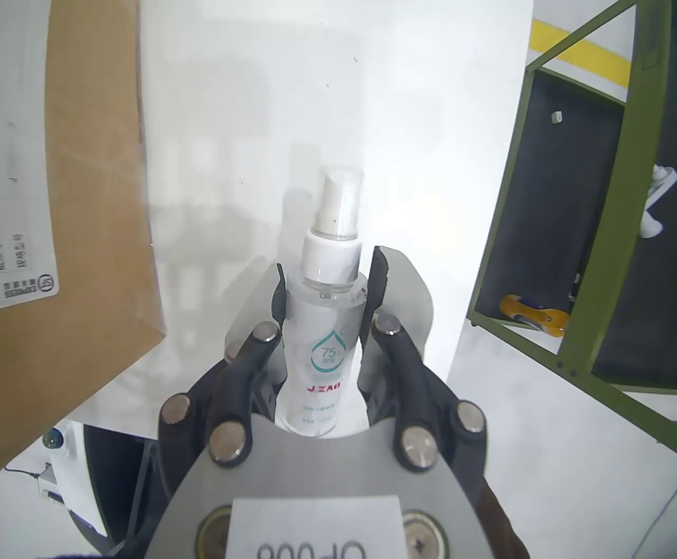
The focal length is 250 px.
(1) Which is at a greater distance from the camera, point (x=174, y=190) or point (x=573, y=403)? Reply in plain English.
Solution: That's point (x=573, y=403).
(2) what is distance of point (x=430, y=25) to the camera
Report lengths in centimetres. Reply in plain English.
Solution: Approximately 15.0 cm.
(3) What's the distance from my viewpoint to point (x=178, y=342)? Report lengths in centimetres. Reply in plain English.
Solution: About 18.5 cm.
(4) Judge whether point (x=204, y=343) lies more than 8.4 cm away from the camera.
Solution: Yes
(5) What's the distance from my viewpoint to point (x=456, y=107)? Report lengths in centimetres. Reply in plain English.
Solution: Point (x=456, y=107) sits about 16.0 cm away.
